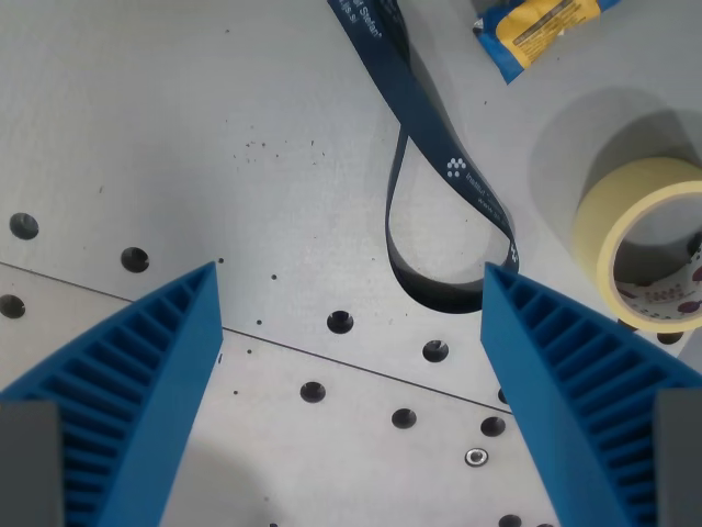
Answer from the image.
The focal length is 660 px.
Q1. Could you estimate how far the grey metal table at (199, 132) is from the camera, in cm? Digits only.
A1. 40.5

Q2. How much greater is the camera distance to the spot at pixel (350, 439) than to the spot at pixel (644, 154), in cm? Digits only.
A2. 9.2

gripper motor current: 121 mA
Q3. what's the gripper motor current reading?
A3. 121 mA

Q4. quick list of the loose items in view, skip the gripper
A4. lanyard, tape roll, blue and yellow wrapper

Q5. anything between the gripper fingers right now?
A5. no, gripper is empty

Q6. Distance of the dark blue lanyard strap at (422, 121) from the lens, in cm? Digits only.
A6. 39.3

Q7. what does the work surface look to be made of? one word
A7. metal

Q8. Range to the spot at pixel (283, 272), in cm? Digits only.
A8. 44.6

